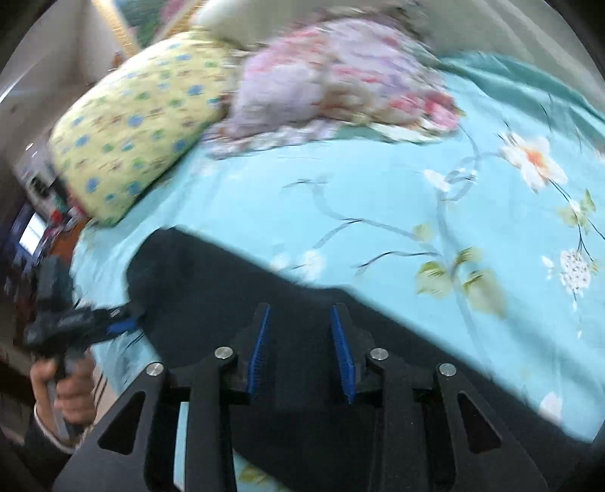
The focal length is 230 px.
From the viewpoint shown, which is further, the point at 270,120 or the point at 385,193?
the point at 270,120

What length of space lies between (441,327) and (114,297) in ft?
1.542

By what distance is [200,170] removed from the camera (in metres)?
0.407

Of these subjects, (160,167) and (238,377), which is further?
(160,167)

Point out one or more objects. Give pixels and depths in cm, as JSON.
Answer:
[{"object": "yellow pillow", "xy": [129, 125], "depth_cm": 34.8}]

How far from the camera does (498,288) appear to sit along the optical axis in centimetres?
13.0

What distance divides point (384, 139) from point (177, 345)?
1.113 feet

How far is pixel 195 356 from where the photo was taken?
6.86 inches

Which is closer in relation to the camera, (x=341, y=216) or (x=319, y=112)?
(x=341, y=216)

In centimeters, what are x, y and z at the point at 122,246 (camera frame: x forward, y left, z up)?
(35.9, 34.8, 0.6)

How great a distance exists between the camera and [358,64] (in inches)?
10.32

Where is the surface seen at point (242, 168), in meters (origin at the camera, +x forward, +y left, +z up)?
(0.362, 0.096, 0.134)

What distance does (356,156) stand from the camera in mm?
273

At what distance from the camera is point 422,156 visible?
0.763ft

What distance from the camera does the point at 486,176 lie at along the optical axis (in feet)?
0.617

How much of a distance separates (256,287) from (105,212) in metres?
0.429

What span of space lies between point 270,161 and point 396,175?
0.196m

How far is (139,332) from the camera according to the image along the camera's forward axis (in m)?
0.239
